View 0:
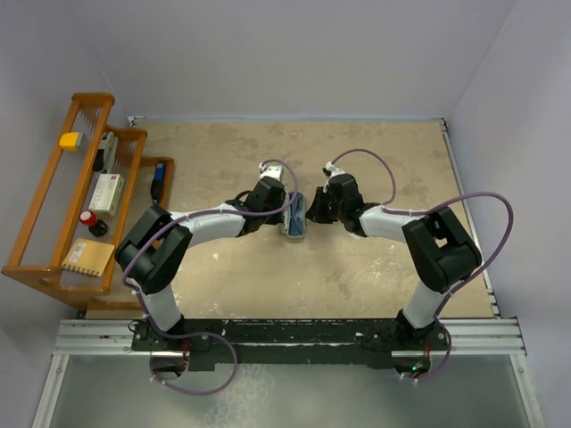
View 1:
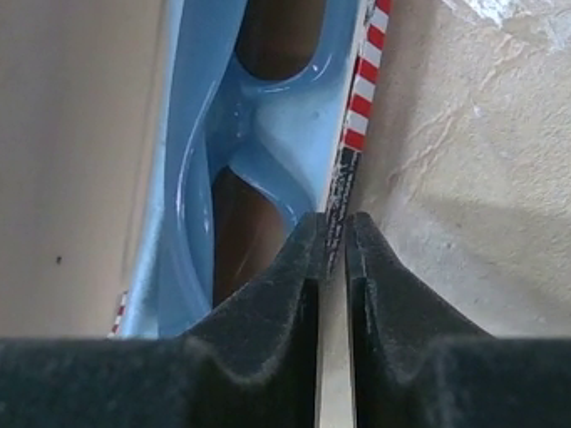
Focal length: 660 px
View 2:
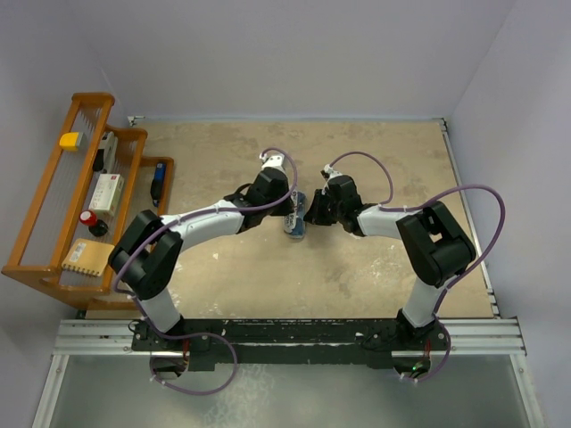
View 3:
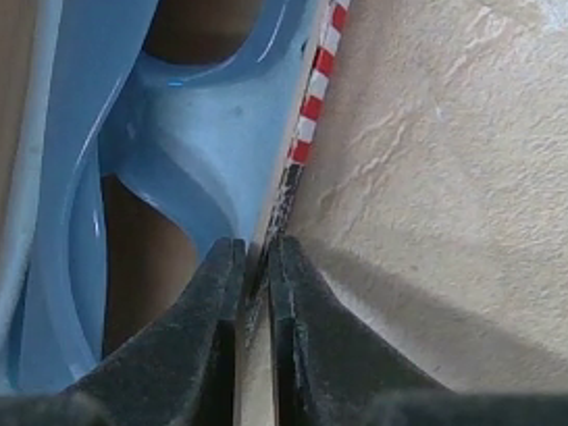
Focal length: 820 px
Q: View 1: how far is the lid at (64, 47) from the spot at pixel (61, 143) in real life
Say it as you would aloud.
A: two centimetres
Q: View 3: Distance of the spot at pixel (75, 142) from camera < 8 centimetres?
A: no
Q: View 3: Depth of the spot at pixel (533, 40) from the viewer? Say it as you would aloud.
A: thirteen centimetres
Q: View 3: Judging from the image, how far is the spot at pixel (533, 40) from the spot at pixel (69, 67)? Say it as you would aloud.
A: eight centimetres
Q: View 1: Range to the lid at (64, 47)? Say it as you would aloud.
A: thirteen centimetres
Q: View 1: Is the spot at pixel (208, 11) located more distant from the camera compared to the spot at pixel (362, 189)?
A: no
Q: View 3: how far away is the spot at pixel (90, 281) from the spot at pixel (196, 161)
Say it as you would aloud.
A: three centimetres
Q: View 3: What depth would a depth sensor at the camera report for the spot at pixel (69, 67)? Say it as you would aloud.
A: fourteen centimetres
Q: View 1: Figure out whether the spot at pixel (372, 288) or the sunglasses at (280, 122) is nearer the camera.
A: the spot at pixel (372, 288)
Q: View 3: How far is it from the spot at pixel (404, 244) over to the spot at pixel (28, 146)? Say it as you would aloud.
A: seven centimetres
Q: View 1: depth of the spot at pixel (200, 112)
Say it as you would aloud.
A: fifteen centimetres
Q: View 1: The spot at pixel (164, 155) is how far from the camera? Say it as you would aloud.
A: fifteen centimetres
